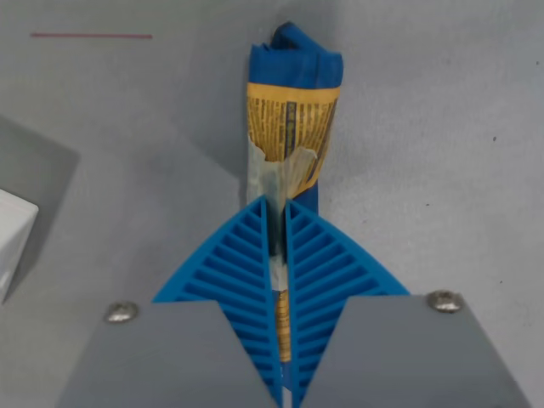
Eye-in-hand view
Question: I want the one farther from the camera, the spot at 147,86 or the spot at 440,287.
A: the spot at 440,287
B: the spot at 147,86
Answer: A

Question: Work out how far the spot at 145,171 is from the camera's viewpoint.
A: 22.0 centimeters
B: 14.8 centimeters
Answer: A

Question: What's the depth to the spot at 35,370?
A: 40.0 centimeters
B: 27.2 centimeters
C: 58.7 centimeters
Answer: B

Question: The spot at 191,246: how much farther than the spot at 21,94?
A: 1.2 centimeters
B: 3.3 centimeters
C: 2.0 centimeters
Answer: B

